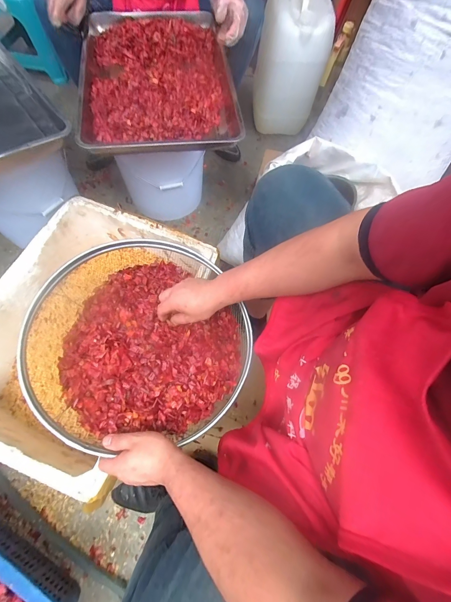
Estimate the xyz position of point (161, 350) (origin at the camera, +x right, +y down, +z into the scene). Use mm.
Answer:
(-121, 94, 513)

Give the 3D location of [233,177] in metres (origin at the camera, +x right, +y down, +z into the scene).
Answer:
(0.033, -0.549, 1.221)

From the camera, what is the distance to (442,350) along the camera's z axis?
230mm

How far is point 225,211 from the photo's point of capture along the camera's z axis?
1130mm

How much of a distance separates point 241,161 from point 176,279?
90.7 centimetres

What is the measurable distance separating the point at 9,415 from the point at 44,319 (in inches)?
9.77

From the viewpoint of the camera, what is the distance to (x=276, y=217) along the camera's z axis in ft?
1.594

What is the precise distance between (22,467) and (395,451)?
1.932ft

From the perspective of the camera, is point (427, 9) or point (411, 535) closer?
point (411, 535)

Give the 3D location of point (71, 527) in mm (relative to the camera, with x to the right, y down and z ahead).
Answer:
(-382, 562, 661)

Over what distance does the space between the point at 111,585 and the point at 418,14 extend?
5.301ft

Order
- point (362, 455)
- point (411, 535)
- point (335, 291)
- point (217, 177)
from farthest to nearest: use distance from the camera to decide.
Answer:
point (217, 177) > point (335, 291) > point (362, 455) > point (411, 535)

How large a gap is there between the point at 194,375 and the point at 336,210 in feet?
1.261

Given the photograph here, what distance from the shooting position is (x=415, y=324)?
27.9 centimetres

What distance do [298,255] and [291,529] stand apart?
1.084 feet

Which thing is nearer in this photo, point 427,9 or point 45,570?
point 45,570

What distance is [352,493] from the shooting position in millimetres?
239

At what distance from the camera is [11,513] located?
26.26 inches

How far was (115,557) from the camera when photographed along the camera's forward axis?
65.1 centimetres

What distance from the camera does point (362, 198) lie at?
0.947 m

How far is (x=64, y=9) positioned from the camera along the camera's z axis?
640mm

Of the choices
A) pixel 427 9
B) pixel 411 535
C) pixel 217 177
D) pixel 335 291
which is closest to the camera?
pixel 411 535
